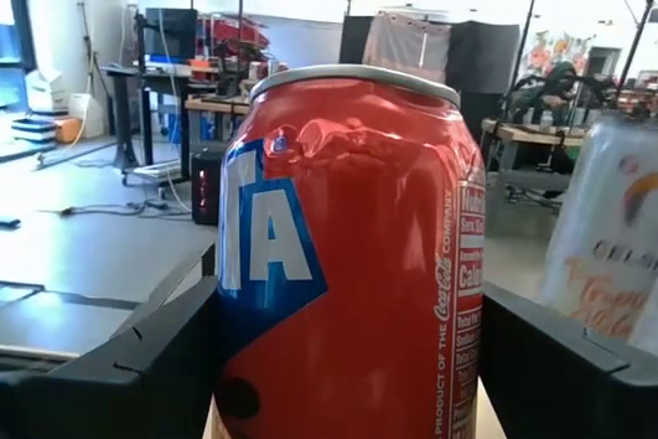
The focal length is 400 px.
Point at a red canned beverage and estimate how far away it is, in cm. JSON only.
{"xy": [352, 211], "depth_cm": 7.1}
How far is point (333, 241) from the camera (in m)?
0.071
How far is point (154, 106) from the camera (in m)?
3.815
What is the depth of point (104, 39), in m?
4.837
